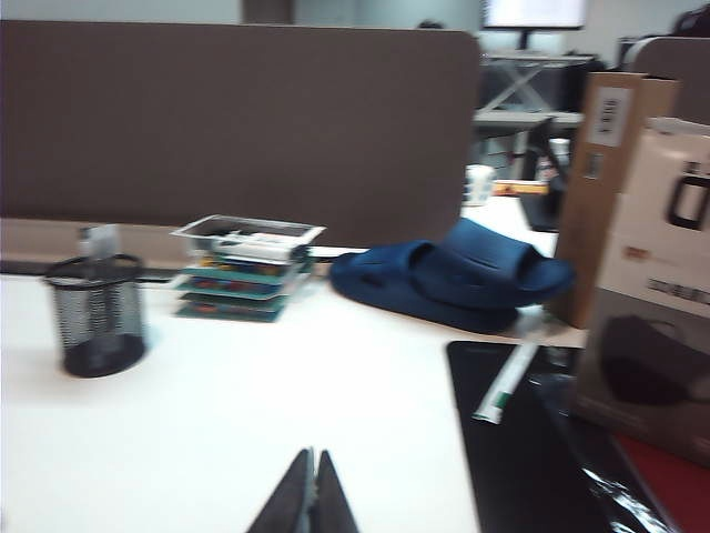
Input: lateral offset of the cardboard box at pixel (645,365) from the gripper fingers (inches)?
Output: right: 9.0 inches
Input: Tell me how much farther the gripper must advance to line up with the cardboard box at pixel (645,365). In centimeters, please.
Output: 24.3 centimeters
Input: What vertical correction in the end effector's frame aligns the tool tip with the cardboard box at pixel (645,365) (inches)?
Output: down: 7.7 inches
